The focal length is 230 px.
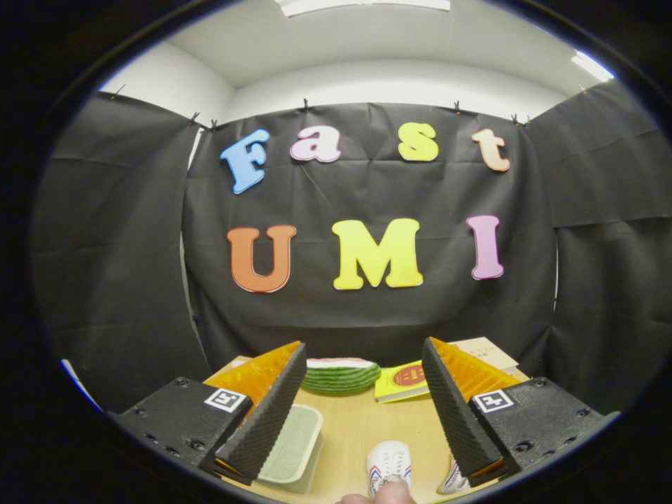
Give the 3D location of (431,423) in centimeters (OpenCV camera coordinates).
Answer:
(22.8, 51.4, 39.1)

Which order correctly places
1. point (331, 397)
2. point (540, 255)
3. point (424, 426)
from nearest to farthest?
point (424, 426) → point (331, 397) → point (540, 255)

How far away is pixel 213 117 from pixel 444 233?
5.508ft

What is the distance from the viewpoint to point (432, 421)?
40.0cm

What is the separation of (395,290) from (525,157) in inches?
41.86

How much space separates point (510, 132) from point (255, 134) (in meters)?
1.378

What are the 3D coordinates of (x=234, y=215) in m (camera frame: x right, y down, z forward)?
(-0.476, -0.196, 0.982)

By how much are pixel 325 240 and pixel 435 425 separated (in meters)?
0.831

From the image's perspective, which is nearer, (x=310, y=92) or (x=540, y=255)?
(x=540, y=255)

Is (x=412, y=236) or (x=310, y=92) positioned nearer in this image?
(x=412, y=236)

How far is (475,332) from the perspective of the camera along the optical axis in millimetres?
795

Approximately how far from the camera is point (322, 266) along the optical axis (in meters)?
0.906

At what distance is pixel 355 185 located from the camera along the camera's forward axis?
91.4cm

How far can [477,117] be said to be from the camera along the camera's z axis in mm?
866

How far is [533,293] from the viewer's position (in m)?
0.750

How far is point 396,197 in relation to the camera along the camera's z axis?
89.1cm

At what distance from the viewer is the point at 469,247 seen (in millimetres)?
824

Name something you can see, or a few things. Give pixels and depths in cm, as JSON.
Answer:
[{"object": "wooden bench", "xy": [353, 427], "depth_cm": 42.5}]
